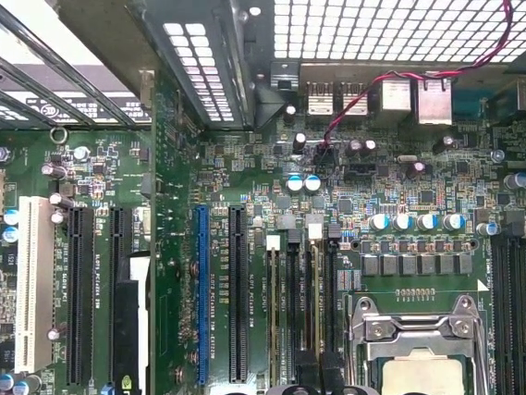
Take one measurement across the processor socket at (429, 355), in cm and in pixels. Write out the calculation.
Real size: about 7.3 cm
Edge pixels: (350, 355), (486, 356)
Size in the image = sqrt((486 - 350)^2 + (356 - 355)^2) = 136 px
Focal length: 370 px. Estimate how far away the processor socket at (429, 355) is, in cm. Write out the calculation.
Depth = focal length * real size / size in the image = 370 * 7.3 / 136 = 19.9 cm
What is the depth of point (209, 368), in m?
0.193
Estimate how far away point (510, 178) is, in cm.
20.2
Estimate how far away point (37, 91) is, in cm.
15.1
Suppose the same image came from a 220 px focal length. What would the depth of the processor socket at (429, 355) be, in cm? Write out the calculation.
Depth = focal length * real size / size in the image = 220 * 7.3 / 136 = 11.8 cm
